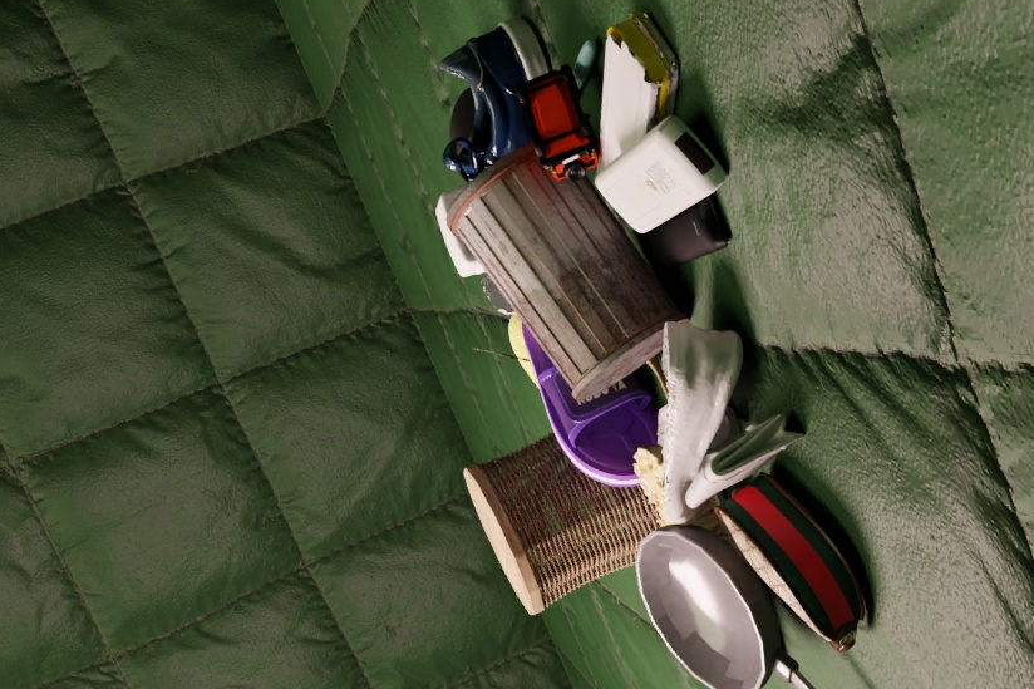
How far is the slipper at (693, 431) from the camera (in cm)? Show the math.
Opposite edges: (688, 319), (683, 524)
Physical span across the line of sight: about 17.6 cm
Span in the image = sqrt((688 - 683)^2 + (524 - 319)^2) = 205 px
Focal length: about 1150 px
Depth = focal length * physical span / span in the image = 1150 * 17.6 / 205 = 98.7 cm
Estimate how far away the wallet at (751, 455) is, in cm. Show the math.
Opposite edges: (687, 507), (799, 432)
Physical span across the line of sight: about 10.8 cm
Span in the image = sqrt((799 - 687)^2 + (507 - 432)^2) = 135 px
Depth = focal length * physical span / span in the image = 1150 * 10.8 / 135 = 92.0 cm
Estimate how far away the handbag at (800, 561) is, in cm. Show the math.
Opposite edges: (727, 490), (853, 644)
Physical span across the line of sight: about 16.5 cm
Span in the image = sqrt((853 - 727)^2 + (644 - 490)^2) = 199 px
Depth = focal length * physical span / span in the image = 1150 * 16.5 / 199 = 95.4 cm
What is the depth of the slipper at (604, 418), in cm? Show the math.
Opposite edges: (520, 326), (636, 485)
Physical span across the line of sight: about 21.1 cm
Span in the image = sqrt((636 - 520)^2 + (485 - 326)^2) = 197 px
Depth = focal length * physical span / span in the image = 1150 * 21.1 / 197 = 123.2 cm
